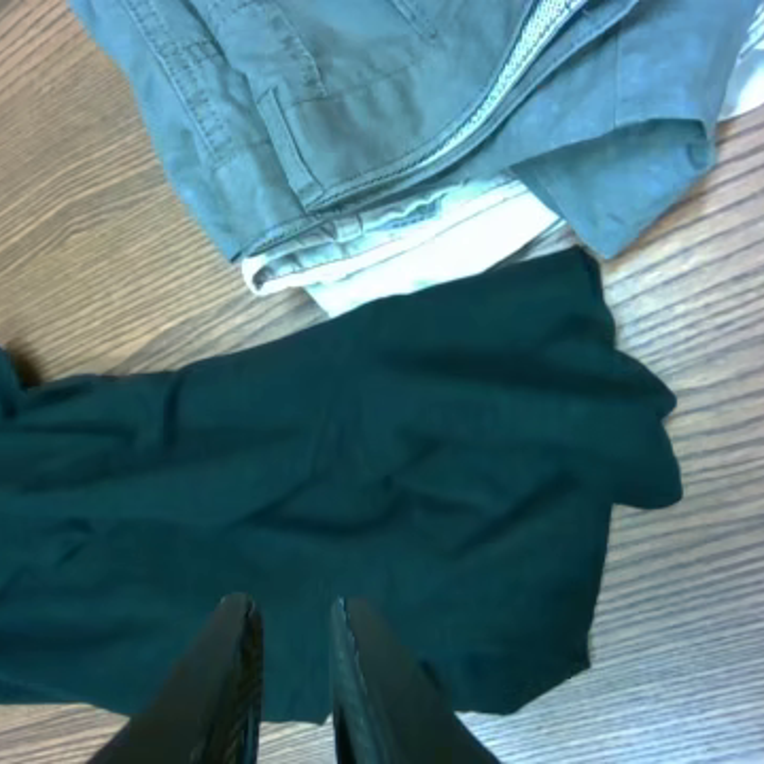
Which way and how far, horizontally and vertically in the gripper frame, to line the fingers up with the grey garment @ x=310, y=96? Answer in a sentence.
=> The alignment correction needed for the grey garment @ x=310, y=96 in the end effector's frame is 0.5 cm right and 6.0 cm up.
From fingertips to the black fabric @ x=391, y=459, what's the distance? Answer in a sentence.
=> The gap from the gripper tips to the black fabric is around 24.8 cm.
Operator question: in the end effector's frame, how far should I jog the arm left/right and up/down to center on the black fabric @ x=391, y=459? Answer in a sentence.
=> The sideways and vertical offset from the gripper's axis to the black fabric @ x=391, y=459 is 4.7 cm right and 10.5 cm down.
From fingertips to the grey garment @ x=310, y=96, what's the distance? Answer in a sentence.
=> The gap from the gripper tips to the grey garment @ x=310, y=96 is around 22.6 cm.
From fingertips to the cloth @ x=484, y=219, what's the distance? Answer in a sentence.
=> The gap from the gripper tips to the cloth @ x=484, y=219 is around 26.2 cm.
